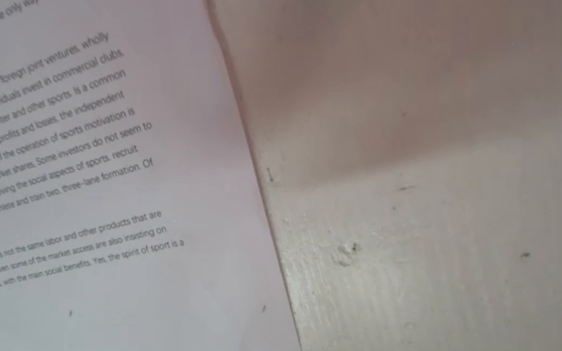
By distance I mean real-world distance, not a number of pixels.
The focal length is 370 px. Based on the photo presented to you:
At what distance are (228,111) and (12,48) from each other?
8.3 cm

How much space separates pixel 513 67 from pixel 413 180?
0.134 ft

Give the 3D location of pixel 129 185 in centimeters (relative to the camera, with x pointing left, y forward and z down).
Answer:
(5.9, 13.4, 0.4)

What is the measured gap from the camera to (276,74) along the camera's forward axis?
12.5cm

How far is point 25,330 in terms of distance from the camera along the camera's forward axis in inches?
5.98

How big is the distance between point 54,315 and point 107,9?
127 mm

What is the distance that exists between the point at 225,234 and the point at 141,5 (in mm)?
82

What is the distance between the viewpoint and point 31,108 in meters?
0.12

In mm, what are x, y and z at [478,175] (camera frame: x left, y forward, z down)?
(-62, 135, 0)

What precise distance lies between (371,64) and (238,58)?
42 millimetres

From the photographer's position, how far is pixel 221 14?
0.391 ft

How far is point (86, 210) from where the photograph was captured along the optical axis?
13.6 cm

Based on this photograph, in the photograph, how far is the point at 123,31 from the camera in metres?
0.12

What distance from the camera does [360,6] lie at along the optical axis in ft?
0.40

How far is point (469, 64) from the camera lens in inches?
4.96

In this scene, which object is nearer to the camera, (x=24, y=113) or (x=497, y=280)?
(x=24, y=113)

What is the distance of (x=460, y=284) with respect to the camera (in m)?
0.15

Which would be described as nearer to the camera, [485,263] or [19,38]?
[19,38]

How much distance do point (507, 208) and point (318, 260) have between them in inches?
2.48

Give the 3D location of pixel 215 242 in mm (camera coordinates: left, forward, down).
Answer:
(27, 141, 25)
